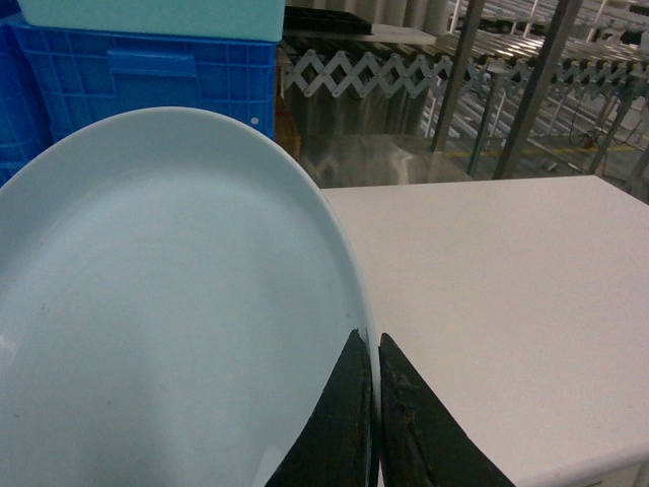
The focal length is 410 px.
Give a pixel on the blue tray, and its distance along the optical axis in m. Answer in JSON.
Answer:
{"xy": [161, 305], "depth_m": 0.134}

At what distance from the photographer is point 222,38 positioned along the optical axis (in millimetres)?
519

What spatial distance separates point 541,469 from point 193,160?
1.273 ft

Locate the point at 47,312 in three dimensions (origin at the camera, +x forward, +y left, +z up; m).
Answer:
(0.143, 0.099, -0.022)

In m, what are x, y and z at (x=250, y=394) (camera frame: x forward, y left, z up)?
(0.115, 0.022, -0.040)

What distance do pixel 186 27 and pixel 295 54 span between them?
100.6 cm

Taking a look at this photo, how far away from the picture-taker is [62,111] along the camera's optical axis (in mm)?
538

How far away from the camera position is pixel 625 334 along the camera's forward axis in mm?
498

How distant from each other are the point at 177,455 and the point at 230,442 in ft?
0.056

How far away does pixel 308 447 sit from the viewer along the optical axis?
0.214 feet

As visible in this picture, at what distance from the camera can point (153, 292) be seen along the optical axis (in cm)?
13.7

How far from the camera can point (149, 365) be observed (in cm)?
12.9

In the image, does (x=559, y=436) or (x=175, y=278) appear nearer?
(x=175, y=278)

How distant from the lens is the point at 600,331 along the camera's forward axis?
499 millimetres

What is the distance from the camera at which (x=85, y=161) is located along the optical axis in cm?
14.3

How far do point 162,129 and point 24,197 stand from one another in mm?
60

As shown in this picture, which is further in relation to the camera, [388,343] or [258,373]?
[258,373]
